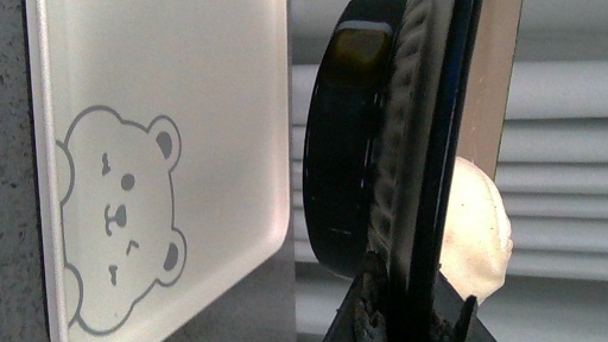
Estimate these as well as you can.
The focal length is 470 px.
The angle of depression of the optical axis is 17°.
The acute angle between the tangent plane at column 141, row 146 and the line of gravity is 89°.
